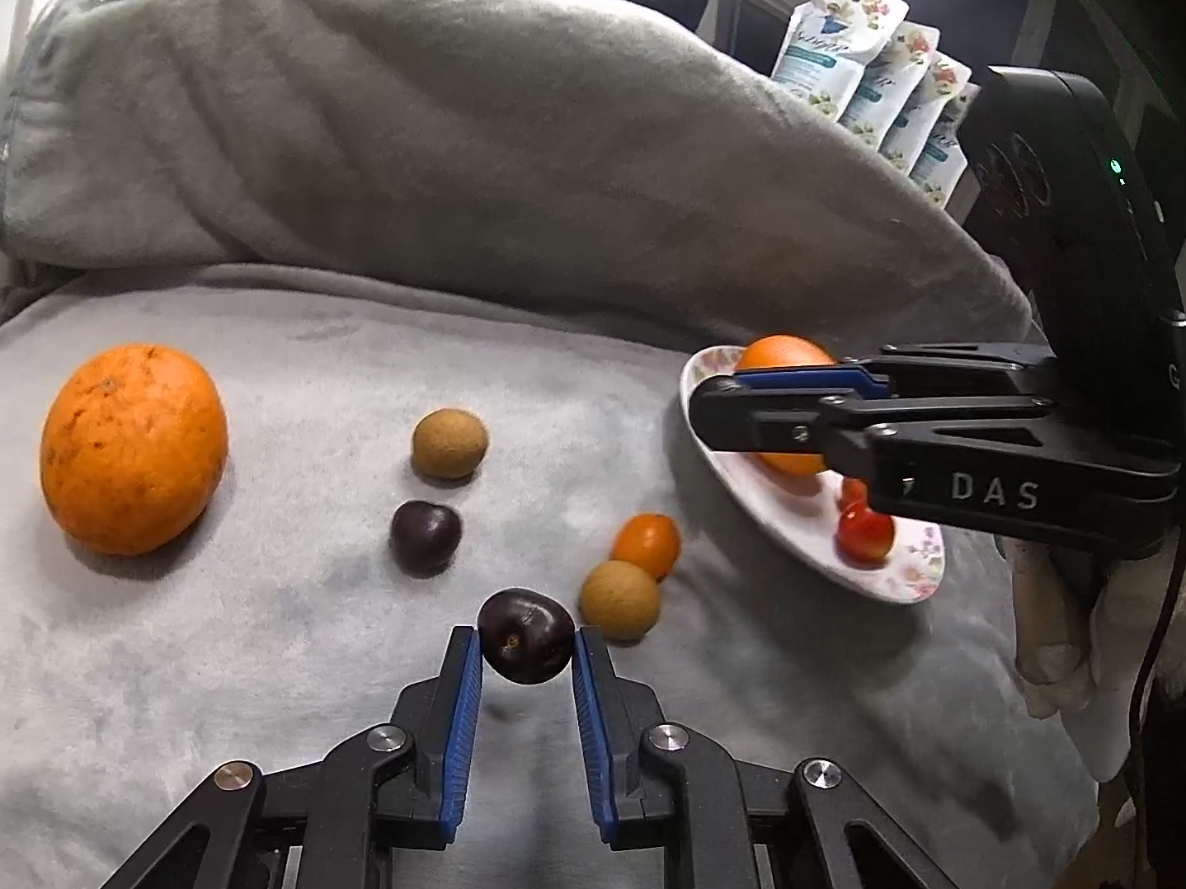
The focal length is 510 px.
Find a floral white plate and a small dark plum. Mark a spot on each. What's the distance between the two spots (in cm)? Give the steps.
Floral white plate: at (795, 508), depth ≈ 24.0 cm
Small dark plum: at (525, 631), depth ≈ 11.6 cm
Gap in the image plane ≈ 14.4 cm
Depth gap = 24.0 - 11.6 = 12.4 cm
Distance = √(gap in the image plane² + depth gap²) = √(14.4² + 12.4²) = 19.0 cm
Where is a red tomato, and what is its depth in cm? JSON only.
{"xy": [864, 533], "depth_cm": 21.2}
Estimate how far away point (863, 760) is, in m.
0.152
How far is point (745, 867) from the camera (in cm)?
4.9
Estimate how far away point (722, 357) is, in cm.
26.8
